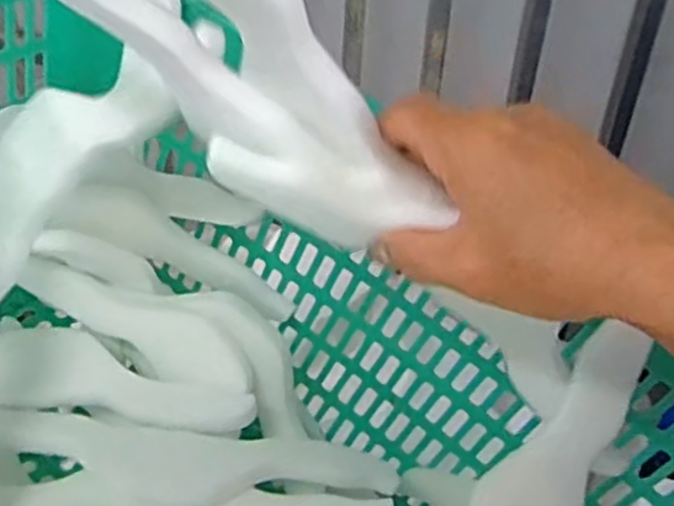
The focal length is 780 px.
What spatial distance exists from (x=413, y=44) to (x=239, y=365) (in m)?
0.588

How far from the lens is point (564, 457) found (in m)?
0.373

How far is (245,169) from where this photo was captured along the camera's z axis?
0.354 meters

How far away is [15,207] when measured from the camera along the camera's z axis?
0.437m

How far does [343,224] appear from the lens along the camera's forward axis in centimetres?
36.2

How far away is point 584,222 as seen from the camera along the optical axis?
27.5 centimetres

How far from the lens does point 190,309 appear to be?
0.474 metres

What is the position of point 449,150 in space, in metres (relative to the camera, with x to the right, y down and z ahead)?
(0.043, -0.038, 0.307)

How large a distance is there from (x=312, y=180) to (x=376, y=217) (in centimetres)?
3.3

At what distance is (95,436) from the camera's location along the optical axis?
0.423m

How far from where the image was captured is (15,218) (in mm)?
437

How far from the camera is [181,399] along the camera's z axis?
45.9cm

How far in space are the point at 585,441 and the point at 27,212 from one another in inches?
12.68

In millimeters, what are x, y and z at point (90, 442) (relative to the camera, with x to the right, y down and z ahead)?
(-138, 107, 420)

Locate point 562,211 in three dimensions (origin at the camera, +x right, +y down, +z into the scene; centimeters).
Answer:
(7.8, -1.3, 27.7)
